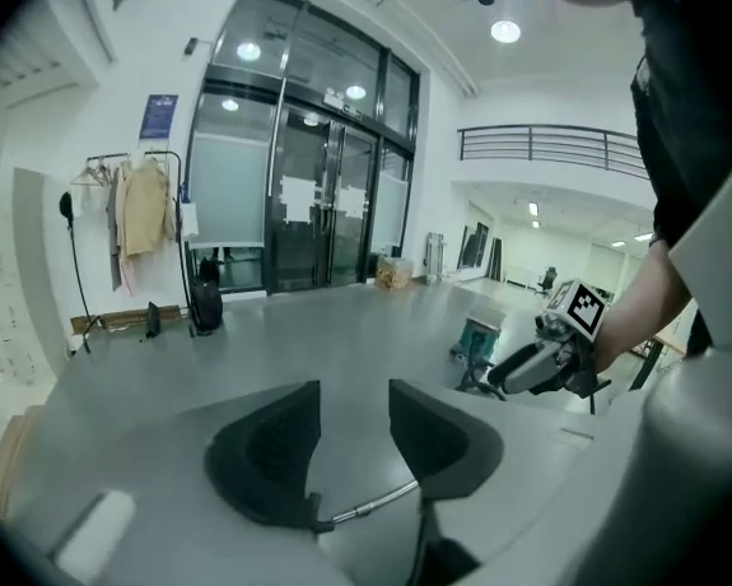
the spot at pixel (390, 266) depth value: 312.0 cm.
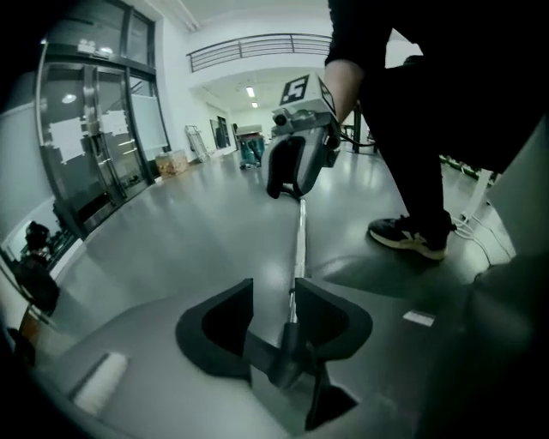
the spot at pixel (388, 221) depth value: 36.4 cm.
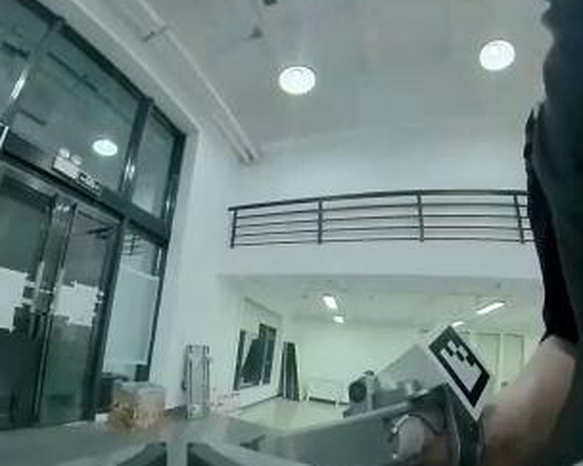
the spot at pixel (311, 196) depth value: 480.2 cm.
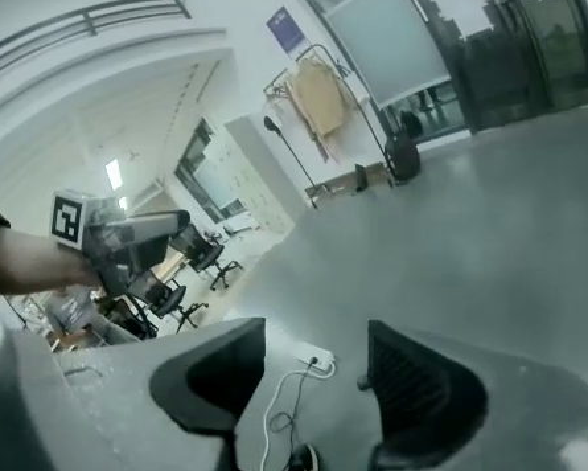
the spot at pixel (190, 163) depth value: 499.5 cm.
